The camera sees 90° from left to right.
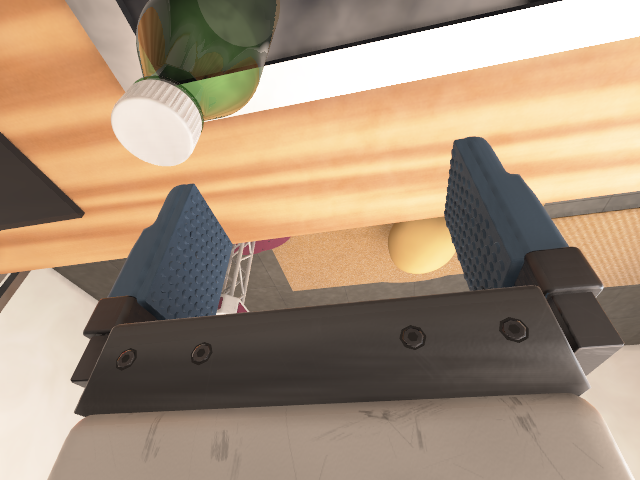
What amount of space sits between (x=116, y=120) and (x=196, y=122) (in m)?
0.030

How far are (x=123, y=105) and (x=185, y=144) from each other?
25 millimetres

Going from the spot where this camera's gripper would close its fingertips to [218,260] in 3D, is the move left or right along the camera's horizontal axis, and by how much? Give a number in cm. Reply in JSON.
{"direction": "left", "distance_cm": 4.5}

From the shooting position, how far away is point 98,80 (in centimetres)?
33.1

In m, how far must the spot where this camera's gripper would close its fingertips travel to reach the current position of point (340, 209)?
0.338

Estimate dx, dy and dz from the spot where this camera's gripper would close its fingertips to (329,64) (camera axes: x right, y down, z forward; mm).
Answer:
(7, -144, 163)

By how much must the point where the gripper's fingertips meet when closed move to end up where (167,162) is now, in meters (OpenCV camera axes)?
(-0.070, -0.018, 0.012)

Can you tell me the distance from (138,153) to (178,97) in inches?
1.20

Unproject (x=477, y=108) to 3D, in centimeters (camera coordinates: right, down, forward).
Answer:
(17.1, -14.3, 35.0)

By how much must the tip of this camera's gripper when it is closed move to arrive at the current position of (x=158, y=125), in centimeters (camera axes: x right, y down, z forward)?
(-6.7, -3.0, -0.1)

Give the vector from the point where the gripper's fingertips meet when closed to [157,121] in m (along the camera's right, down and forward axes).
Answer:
(-0.067, -0.031, -0.003)

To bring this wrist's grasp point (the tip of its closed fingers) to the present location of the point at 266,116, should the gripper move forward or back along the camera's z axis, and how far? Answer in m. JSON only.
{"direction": "forward", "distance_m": 0.229}

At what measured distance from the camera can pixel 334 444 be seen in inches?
2.02

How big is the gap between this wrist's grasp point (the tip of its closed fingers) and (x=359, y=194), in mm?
322

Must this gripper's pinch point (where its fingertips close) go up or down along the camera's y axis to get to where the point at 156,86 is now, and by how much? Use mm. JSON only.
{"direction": "up", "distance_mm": 45}

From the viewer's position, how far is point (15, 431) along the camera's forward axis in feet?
5.946

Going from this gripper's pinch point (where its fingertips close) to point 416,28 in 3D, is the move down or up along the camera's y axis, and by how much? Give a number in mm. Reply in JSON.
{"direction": "up", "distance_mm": 167}

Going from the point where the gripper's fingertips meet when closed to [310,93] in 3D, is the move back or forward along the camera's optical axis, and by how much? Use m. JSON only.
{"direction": "forward", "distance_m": 0.183}

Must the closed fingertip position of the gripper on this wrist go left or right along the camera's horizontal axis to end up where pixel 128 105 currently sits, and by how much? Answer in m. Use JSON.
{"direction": "left", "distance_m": 0.075}

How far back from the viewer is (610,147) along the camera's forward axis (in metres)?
0.385
